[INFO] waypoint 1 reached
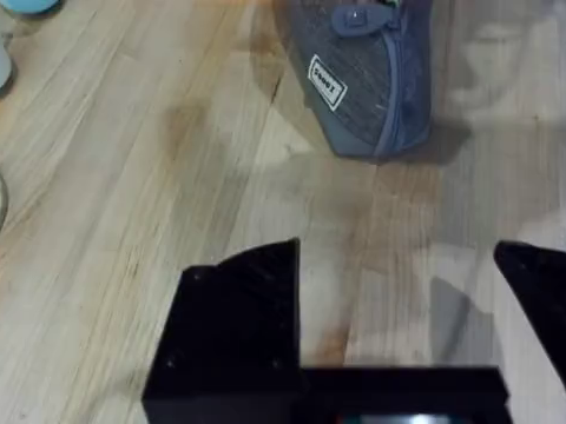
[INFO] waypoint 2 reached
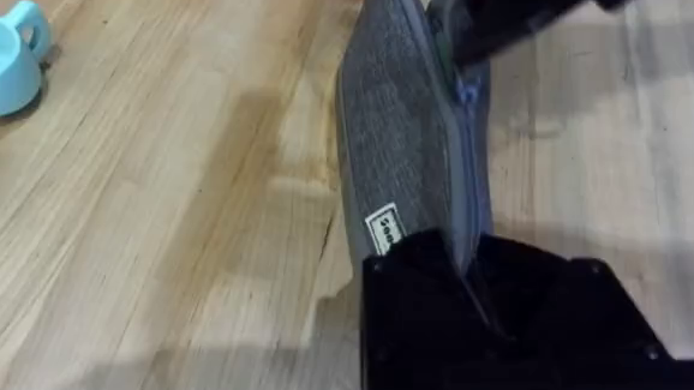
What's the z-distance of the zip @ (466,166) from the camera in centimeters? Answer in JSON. {"estimate_cm": 19.4}
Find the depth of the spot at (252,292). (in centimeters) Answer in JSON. {"estimate_cm": 25.1}
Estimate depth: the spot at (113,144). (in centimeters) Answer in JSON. {"estimate_cm": 28.1}
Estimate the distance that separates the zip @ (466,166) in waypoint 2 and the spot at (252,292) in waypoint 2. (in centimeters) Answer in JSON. {"estimate_cm": 13.9}
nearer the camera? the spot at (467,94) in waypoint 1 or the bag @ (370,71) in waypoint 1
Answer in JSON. {"estimate": "bag @ (370,71) in waypoint 1"}
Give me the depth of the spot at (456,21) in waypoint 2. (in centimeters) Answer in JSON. {"estimate_cm": 20.0}
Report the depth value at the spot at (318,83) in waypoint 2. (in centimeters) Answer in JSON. {"estimate_cm": 32.6}
